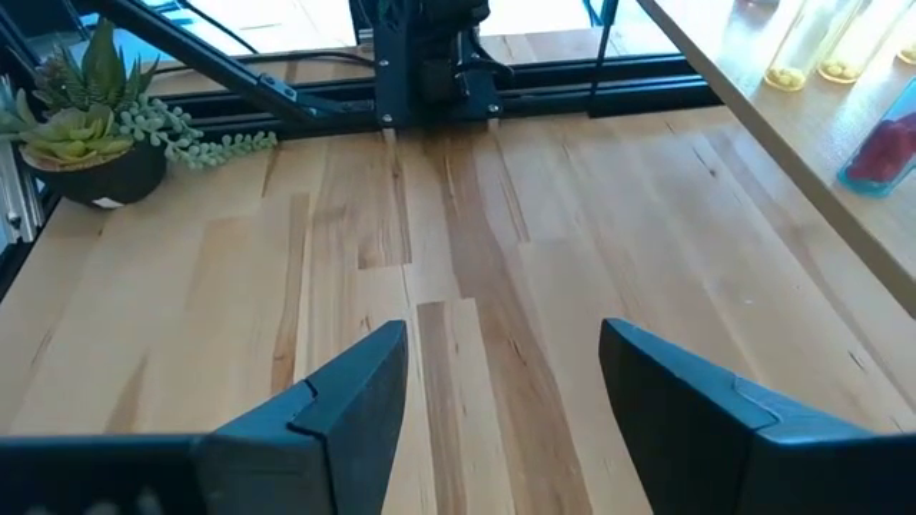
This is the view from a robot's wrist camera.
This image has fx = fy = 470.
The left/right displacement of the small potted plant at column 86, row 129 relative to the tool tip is 31.0cm left.
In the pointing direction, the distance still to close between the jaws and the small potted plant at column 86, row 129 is 27.6cm.
